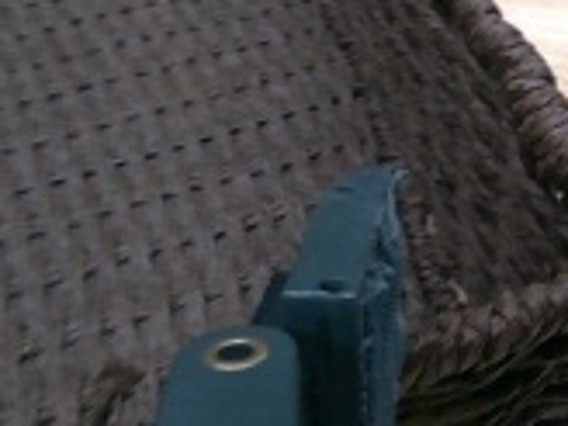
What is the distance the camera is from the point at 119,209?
285 mm

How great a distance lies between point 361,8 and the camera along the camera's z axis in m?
0.283

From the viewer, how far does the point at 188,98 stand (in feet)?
1.042

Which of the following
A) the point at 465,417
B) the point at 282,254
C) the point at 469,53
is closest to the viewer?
the point at 465,417

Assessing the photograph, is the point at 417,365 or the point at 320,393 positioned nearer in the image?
the point at 320,393

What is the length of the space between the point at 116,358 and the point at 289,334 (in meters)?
0.183

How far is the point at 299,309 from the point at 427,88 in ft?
0.542

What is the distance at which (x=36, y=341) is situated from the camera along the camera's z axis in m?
0.257

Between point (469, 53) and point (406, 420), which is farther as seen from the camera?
point (469, 53)

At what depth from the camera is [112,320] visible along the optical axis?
257mm

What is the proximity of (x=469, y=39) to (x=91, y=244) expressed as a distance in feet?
0.506

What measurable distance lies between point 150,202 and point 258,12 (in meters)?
0.113

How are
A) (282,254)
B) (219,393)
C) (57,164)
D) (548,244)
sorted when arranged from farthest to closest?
(57,164), (282,254), (548,244), (219,393)

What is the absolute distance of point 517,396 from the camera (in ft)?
0.446

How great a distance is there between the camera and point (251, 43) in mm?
335

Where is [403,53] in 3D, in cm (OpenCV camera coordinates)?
(3.9, -5.2, 24.4)

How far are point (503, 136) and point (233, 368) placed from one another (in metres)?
0.123

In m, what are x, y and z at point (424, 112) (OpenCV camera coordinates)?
(0.045, -0.032, 0.236)

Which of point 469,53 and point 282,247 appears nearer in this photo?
point 469,53

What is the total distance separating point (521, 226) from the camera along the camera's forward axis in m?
0.178

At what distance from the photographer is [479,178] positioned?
0.652ft

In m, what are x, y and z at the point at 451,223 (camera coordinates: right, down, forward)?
(0.053, 0.003, 0.235)

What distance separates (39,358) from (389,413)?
18.8 cm
